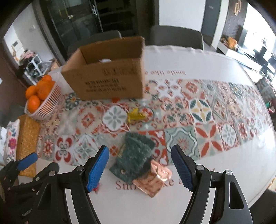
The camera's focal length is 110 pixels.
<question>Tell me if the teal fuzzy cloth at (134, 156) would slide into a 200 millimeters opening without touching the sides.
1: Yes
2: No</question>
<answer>1</answer>
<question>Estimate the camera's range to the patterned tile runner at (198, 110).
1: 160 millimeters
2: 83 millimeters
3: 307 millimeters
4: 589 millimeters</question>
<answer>3</answer>
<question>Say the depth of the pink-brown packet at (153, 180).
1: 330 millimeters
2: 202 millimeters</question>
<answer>2</answer>
